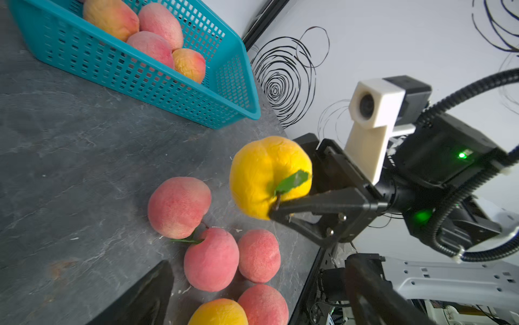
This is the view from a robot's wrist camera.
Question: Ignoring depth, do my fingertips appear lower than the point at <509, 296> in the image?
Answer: No.

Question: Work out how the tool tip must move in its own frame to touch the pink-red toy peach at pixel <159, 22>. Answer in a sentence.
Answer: Move 0.177 meters left, 0.155 meters up and 0.337 meters forward.

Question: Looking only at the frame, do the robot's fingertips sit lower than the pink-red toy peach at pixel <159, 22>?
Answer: Yes.

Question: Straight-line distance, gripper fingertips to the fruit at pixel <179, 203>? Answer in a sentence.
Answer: The fingertips are 0.157 meters from the fruit at pixel <179, 203>.

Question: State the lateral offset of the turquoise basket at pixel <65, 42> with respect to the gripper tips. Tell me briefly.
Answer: Estimate: 0.220 meters left.

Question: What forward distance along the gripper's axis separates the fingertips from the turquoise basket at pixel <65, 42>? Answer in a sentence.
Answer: That'd be 0.182 meters.

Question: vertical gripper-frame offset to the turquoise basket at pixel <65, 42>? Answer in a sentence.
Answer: Offset is 0.111 meters up.

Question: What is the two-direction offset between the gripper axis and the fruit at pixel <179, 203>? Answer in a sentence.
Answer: The sideways and vertical offset from the gripper's axis to the fruit at pixel <179, 203> is 0.095 meters left and 0.051 meters down.

